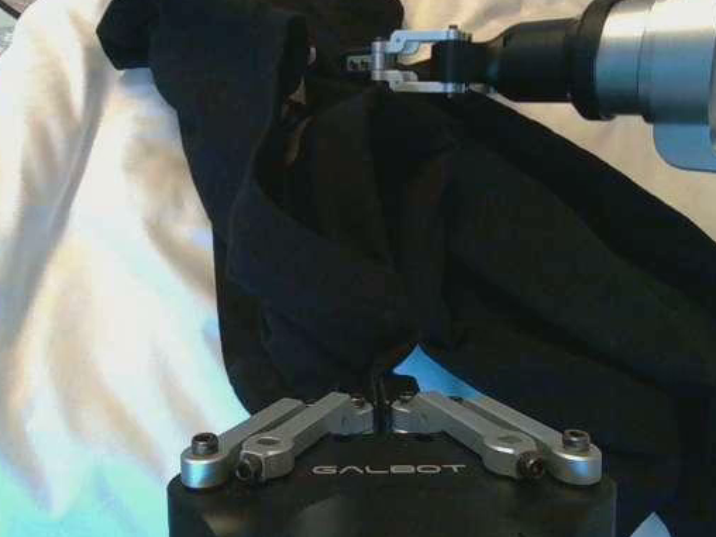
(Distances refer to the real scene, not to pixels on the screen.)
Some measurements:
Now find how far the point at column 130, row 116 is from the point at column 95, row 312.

Approx. 0.145 m.

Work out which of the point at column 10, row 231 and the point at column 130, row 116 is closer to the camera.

The point at column 10, row 231.

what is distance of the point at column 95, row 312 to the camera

Approx. 0.318 m.

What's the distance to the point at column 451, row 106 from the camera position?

Approx. 0.400 m.

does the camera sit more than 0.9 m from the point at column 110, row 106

Nope.

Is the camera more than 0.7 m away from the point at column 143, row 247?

Nope.

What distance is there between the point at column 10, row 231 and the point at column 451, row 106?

Approx. 0.299 m.

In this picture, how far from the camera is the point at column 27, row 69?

Approx. 0.376 m.

